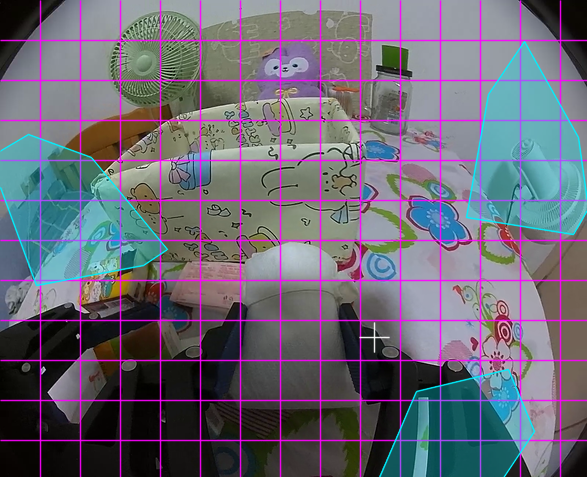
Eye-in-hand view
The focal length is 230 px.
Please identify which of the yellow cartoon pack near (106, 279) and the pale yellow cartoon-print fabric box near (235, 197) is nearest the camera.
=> The pale yellow cartoon-print fabric box
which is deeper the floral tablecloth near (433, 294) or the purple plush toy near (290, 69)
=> The purple plush toy
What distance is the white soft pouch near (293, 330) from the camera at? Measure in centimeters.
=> 9.8 cm
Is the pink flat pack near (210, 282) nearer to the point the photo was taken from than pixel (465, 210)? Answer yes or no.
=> Yes
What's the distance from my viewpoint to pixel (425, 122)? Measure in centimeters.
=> 44.0 cm
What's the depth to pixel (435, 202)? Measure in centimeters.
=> 22.5 cm
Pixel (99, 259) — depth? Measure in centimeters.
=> 20.1 cm
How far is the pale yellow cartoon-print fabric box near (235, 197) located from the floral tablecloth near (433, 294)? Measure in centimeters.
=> 15.9 cm
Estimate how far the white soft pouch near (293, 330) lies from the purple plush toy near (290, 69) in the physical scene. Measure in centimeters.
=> 47.0 cm
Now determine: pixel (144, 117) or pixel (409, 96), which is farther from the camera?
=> Pixel (144, 117)
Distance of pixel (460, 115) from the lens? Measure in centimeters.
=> 38.7 cm
